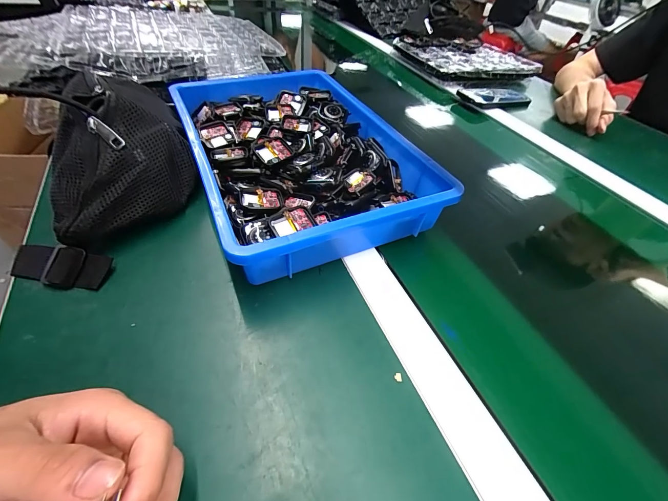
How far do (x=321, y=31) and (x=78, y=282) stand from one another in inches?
50.62

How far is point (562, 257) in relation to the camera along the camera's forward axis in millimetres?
882

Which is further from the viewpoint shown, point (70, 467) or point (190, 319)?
point (190, 319)

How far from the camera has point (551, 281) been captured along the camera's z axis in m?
0.953

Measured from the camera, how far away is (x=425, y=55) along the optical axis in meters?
0.789

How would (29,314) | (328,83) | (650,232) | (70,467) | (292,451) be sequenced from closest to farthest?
(70,467), (292,451), (29,314), (328,83), (650,232)

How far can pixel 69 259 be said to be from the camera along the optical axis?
0.952ft

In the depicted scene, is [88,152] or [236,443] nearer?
[236,443]

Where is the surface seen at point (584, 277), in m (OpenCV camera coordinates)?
(0.743, 0.080, 0.912)

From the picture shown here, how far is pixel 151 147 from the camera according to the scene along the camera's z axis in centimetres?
33.0

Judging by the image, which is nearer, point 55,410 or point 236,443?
point 55,410

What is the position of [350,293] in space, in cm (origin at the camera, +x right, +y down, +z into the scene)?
(1.6, 4.3, 30.2)

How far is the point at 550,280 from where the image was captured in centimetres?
94.9

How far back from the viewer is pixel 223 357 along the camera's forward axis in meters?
0.251

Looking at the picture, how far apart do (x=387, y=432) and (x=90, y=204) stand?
1.082 feet

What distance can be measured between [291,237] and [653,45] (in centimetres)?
106.1

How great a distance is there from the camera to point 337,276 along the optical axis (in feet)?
1.036

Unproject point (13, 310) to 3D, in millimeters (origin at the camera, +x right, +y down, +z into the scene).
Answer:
(-281, 53, 269)

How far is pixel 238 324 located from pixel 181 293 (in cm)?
6.6

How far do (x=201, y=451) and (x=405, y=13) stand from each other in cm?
132.6

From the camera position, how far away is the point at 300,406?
230 mm

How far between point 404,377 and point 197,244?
248 millimetres

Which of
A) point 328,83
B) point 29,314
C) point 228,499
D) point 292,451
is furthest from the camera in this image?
point 328,83
